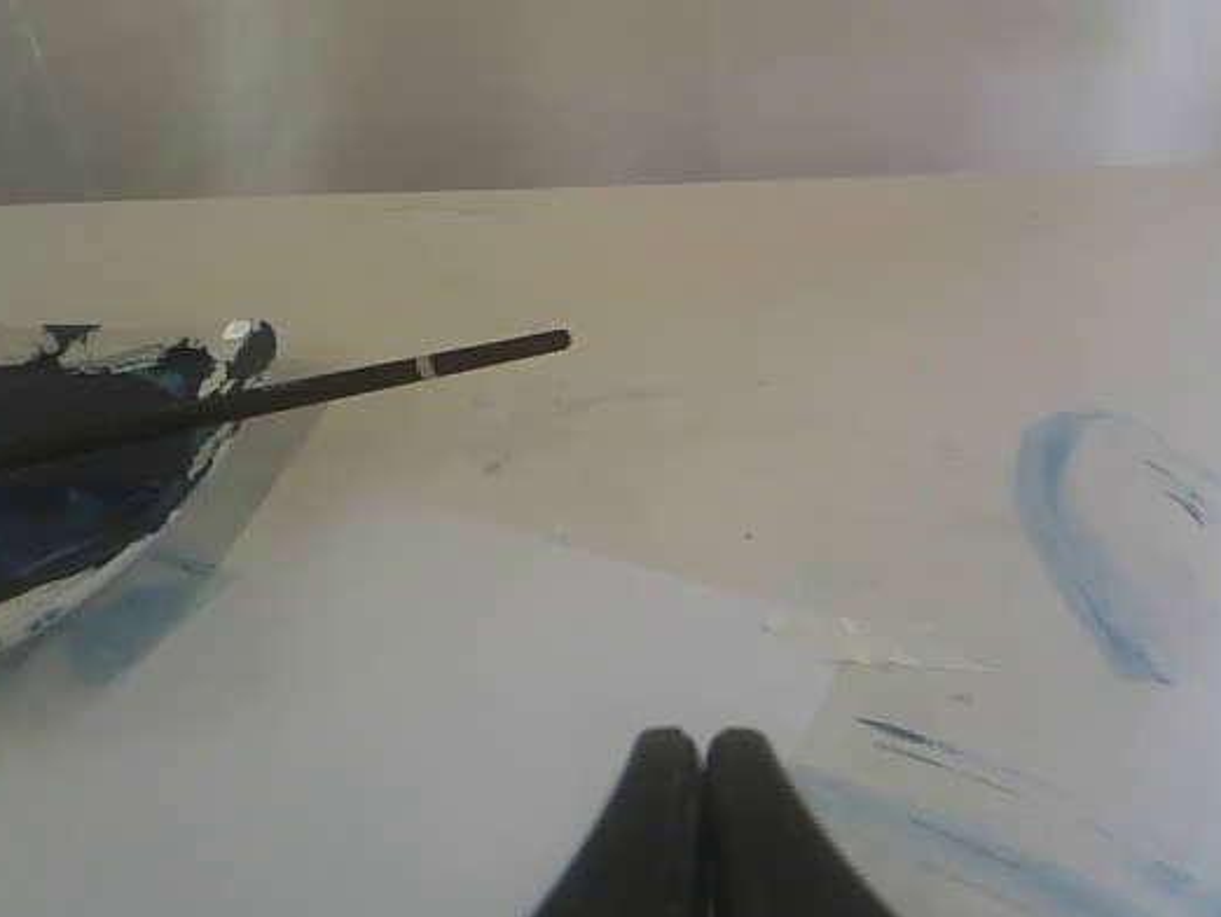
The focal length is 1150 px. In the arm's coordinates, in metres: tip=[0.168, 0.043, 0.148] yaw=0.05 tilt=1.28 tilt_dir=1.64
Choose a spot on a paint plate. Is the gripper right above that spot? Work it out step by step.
Paint plate: at (31, 539)
Where the gripper would land: below the picture
Offset right in the picture ≈ -0.247 m
Offset up in the picture ≈ 0.263 m
Picture right, in the arm's axes = (cos(yaw), sin(yaw)) = (cos(0.05), sin(0.05)) = (0.999, 0.050)
Picture up, in the arm's axes = (-sin(yaw), cos(yaw)) = (-0.050, 0.999)
Move = offset right × picture right + offset up × picture up = -0.247 × (0.999, 0.050) + 0.263 × (-0.050, 0.999) = (-0.260, 0.250) m
Goal = tip + move = (0.168, 0.043) + (-0.260, 0.250) = (-0.092, 0.293) m
Distance to move = √((-0.260)² + 0.250²) = 0.361 m
Lined up (within 0.02 m)? 0.361 ≥ 0.02, so no
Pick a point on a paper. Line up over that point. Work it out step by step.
Paper: at (286, 840)
Where the gripper would land: below the picture
Offset right in the picture ≈ -0.113 m
Offset up in the picture ≈ 0.121 m
Picture right, in the arm's axes = (cos(yaw), sin(yaw)) = (cos(0.05), sin(0.05)) = (0.999, 0.050)
Picture up, in the arm's axes = (-sin(yaw), cos(yaw)) = (-0.050, 0.999)
Move = offset right × picture right + offset up × picture up = -0.113 × (0.999, 0.050) + 0.121 × (-0.050, 0.999) = (-0.119, 0.115) m
Goal = tip + move = (0.168, 0.043) + (-0.119, 0.115) = (0.049, 0.158) m
Distance to move = √((-0.119)² + 0.115²) = 0.165 m
Lined up to begin with (within 0.02 m)? 0.165 ≥ 0.02, so no
